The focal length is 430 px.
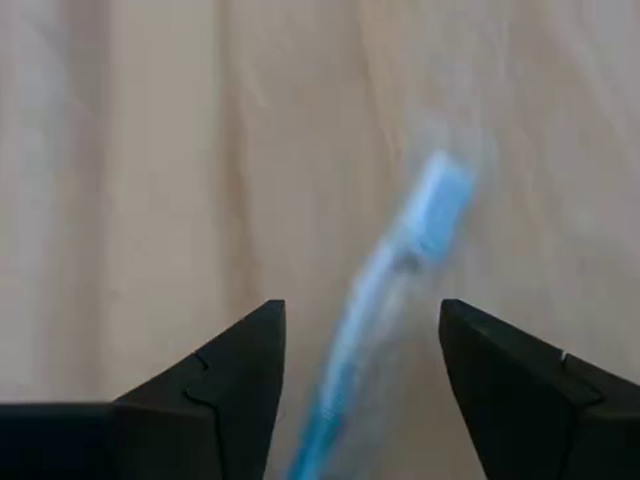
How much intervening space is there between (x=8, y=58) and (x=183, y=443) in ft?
0.66

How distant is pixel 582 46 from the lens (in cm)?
15.1

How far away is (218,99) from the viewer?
0.525 feet

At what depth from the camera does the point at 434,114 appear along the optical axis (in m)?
0.15

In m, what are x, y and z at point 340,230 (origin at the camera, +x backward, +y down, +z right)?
(-0.138, -0.003, 0.007)

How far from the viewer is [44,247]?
0.15m

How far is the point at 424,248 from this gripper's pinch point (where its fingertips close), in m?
0.04

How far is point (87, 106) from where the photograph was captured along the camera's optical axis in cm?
16.6

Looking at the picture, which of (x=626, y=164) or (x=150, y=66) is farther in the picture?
(x=150, y=66)

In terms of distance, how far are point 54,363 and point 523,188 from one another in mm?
158

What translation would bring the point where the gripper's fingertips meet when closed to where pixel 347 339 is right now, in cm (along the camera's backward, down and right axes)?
(-1.7, 1.0, -0.3)

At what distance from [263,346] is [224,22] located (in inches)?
5.71

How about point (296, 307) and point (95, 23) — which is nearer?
point (296, 307)

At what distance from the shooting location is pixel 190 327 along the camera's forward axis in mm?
133

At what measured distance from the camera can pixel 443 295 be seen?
12.8cm

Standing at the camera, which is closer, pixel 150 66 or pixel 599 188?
pixel 599 188

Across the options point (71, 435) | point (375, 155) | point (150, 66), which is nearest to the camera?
point (71, 435)

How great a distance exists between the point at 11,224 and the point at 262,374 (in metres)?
0.13

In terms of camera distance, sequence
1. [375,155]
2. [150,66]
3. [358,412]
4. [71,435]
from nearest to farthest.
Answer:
1. [71,435]
2. [358,412]
3. [375,155]
4. [150,66]

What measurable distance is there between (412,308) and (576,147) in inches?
3.01

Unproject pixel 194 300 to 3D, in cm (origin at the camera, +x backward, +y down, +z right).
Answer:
(-13.6, 1.9, -4.0)

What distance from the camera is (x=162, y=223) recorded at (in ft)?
0.48

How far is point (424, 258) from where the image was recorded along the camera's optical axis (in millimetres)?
132

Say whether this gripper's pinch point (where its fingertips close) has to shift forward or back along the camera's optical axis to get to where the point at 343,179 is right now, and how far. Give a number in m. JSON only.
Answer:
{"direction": "forward", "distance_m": 0.035}

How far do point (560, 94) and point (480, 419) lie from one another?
11.7cm

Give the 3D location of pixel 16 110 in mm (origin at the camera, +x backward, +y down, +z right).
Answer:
(-170, -52, -121)

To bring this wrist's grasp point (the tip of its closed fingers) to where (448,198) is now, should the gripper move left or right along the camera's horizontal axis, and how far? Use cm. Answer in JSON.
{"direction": "right", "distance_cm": 3.0}
